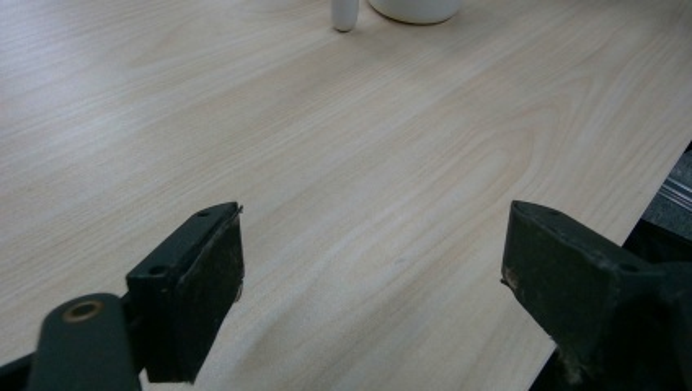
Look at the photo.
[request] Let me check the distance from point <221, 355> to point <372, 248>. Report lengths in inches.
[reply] 2.6
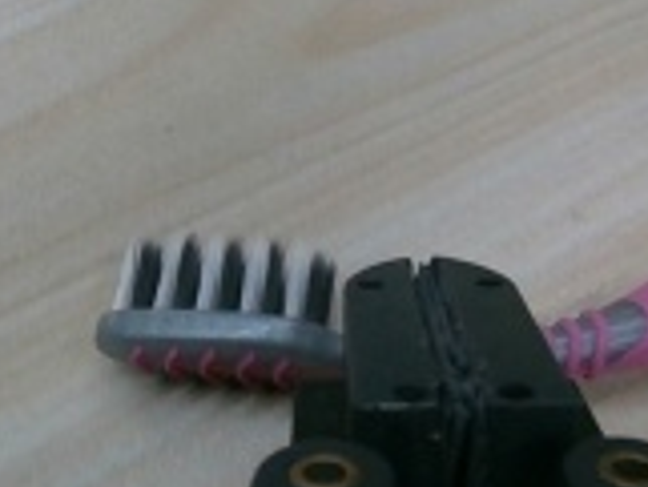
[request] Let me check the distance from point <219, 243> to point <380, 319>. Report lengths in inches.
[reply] 1.7
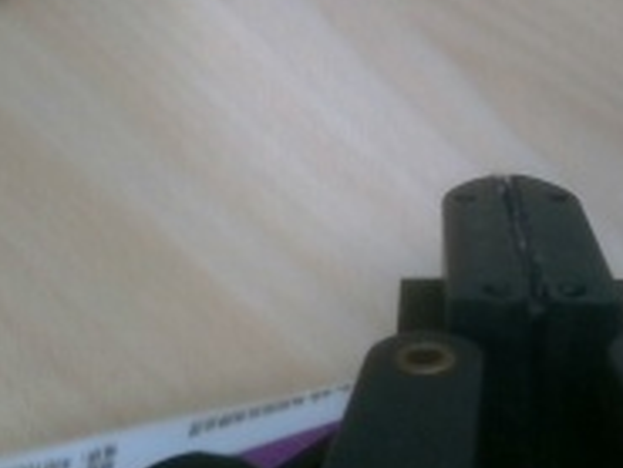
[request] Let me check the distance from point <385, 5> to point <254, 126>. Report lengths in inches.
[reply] 1.5
